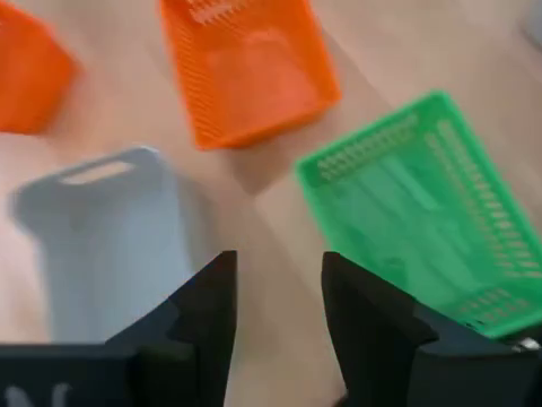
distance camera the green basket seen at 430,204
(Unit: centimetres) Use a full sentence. In this image, the depth of the green basket seen at 430,204 is roughly 28.9 centimetres.
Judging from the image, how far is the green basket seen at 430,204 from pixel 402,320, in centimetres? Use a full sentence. The distance separating the green basket seen at 430,204 and pixel 402,320 is roughly 24.6 centimetres.
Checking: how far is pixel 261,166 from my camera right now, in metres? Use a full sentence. The z-distance from the camera to pixel 261,166 is 0.315 metres.
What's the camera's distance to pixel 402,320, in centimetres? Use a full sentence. Seen from the camera, pixel 402,320 lies at a depth of 6.5 centimetres.
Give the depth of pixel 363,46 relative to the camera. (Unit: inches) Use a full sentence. In this image, the depth of pixel 363,46 is roughly 12.3 inches.
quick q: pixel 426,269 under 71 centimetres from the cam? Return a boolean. True
